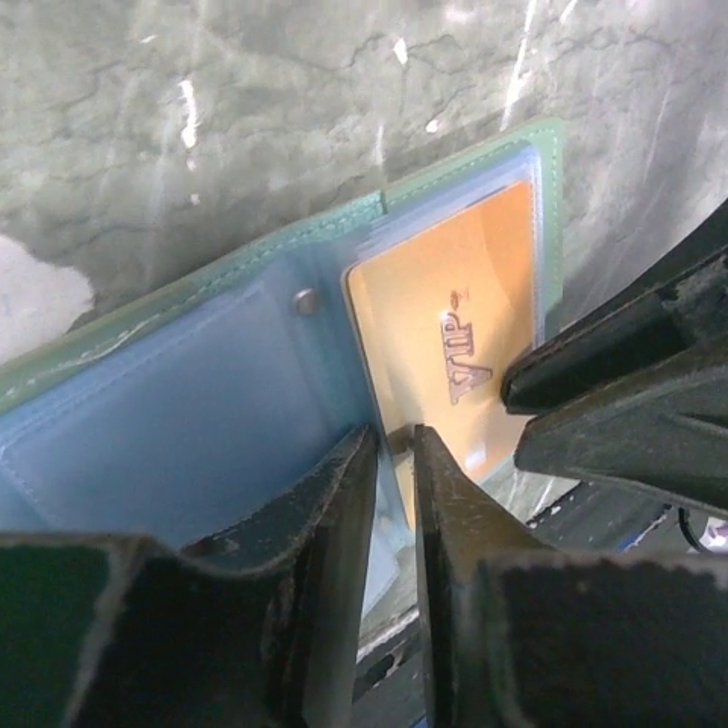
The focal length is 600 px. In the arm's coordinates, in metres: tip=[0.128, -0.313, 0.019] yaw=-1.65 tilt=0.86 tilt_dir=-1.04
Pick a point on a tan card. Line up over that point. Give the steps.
Tan card: pixel (442, 307)
Where the gripper would land: (391, 426)
Offset right in the image ≈ 0.014 m
Offset up in the image ≈ 0.030 m
Image right, in the arm's axes = (cos(yaw), sin(yaw)) = (cos(-1.65), sin(-1.65)) = (-0.079, -0.997)
Image up, in the arm's axes = (-sin(yaw), cos(yaw)) = (0.997, -0.079)
Move = offset right × image right + offset up × image up = 0.014 × (-0.079, -0.997) + 0.030 × (0.997, -0.079) = (0.029, -0.016) m
Target = tip + move = (0.128, -0.313) + (0.029, -0.016) = (0.157, -0.329) m
Distance to move = √(0.029² + (-0.016)²) = 0.033 m
Lined up already (within 0.02 m)? 0.033 ≥ 0.02, so no
